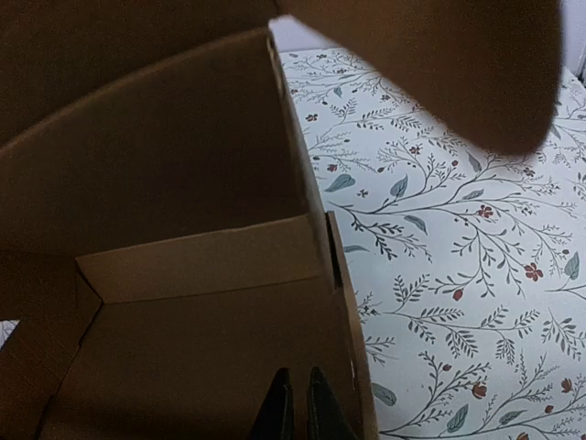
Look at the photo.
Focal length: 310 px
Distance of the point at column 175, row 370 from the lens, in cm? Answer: Around 20.9 cm.
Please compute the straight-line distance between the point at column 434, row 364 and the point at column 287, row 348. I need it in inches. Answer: Around 4.3 in.
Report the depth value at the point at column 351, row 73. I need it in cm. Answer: Around 45.0 cm.
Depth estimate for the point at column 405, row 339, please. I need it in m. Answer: Around 0.214 m.
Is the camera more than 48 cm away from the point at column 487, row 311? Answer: No.
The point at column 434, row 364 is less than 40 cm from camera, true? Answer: Yes.
